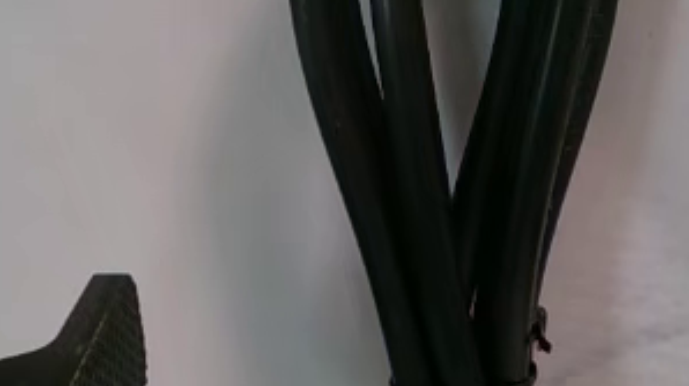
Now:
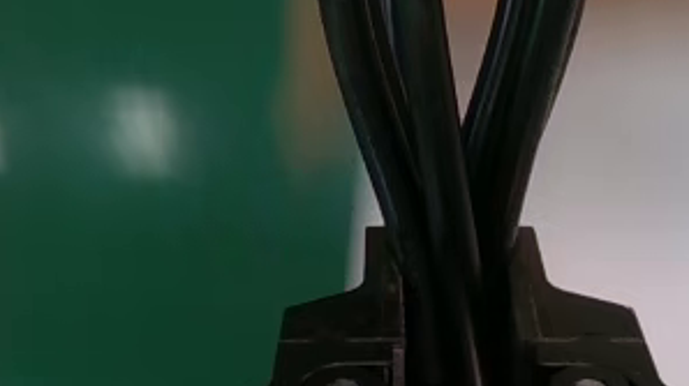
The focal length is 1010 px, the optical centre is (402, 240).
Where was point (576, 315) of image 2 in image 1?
on the gripper
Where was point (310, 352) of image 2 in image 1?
on the gripper
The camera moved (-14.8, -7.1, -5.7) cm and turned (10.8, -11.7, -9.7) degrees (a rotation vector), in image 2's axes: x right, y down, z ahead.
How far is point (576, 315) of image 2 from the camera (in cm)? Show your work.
In image 1: it moves with the camera, so can't triangulate
Depth ~ 13.9 cm
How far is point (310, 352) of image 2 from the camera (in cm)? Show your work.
In image 1: it moves with the camera, so can't triangulate
Depth ~ 13.1 cm
